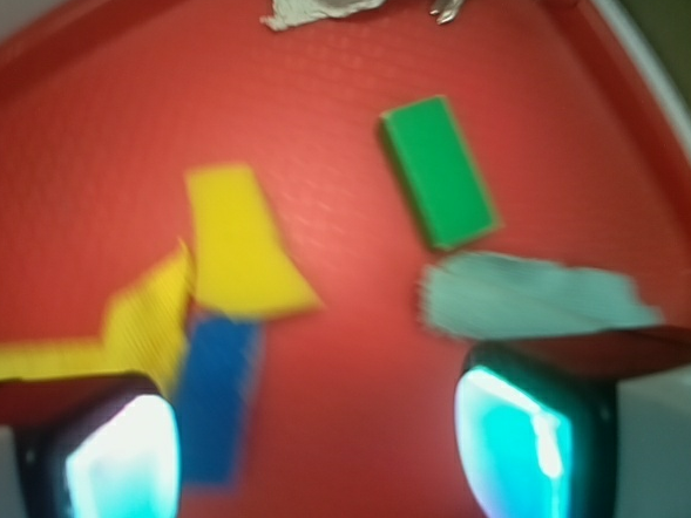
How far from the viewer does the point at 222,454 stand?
0.491ft

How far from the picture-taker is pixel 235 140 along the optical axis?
17.1 cm

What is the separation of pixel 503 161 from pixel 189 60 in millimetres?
154

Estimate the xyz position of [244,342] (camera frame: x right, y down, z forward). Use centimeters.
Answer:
(-4.1, 3.4, 15.6)

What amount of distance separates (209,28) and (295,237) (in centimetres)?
10.6

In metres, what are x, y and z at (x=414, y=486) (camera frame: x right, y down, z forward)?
(0.031, 0.101, 0.168)

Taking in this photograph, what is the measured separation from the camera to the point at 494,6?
19.1 centimetres

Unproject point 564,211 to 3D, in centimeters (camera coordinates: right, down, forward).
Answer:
(10.5, -2.3, 18.7)

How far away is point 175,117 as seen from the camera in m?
0.168

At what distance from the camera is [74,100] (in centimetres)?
16.3

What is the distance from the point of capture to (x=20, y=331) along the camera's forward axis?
154mm

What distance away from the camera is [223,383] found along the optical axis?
0.500ft

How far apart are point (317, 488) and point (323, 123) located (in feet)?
0.532

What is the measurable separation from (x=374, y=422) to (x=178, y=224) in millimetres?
122

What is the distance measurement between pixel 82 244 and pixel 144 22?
10.7cm

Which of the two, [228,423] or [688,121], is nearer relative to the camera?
[228,423]

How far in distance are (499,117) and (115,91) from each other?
180 millimetres

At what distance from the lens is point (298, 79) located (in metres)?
0.176

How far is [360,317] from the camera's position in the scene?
0.562 feet
